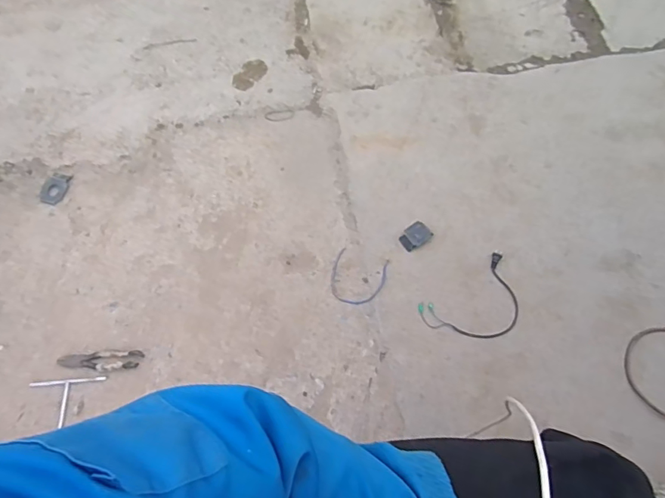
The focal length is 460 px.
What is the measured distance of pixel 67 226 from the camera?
133.1 centimetres

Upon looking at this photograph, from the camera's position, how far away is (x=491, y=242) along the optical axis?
126.0 cm

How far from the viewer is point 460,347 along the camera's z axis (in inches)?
44.18

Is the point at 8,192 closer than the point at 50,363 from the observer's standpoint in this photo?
No

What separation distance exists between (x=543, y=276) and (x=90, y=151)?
1.394 m

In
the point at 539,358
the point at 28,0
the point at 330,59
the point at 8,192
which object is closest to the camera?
the point at 539,358

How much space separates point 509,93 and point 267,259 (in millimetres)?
978

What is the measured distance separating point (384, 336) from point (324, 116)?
0.750 meters

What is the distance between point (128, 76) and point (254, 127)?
521mm

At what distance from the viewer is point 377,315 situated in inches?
45.69

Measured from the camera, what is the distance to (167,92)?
1.568 m

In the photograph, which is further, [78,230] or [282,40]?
[282,40]

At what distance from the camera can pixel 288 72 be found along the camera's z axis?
157.5 cm

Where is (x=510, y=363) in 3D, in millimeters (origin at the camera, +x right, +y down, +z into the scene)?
(432, 276, 1102)

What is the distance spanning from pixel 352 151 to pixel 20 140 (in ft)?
3.462

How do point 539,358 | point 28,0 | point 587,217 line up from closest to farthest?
point 539,358, point 587,217, point 28,0

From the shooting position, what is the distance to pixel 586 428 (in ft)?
3.436

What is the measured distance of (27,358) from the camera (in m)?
1.161

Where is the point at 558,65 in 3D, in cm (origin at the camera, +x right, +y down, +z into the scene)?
(78.3, -63.5, 157.1)

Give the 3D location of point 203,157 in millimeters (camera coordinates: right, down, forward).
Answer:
(-398, -283, 1428)

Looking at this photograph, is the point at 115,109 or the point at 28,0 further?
the point at 28,0

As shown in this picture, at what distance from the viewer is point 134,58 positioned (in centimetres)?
162.5

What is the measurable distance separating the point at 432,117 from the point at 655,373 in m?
0.942
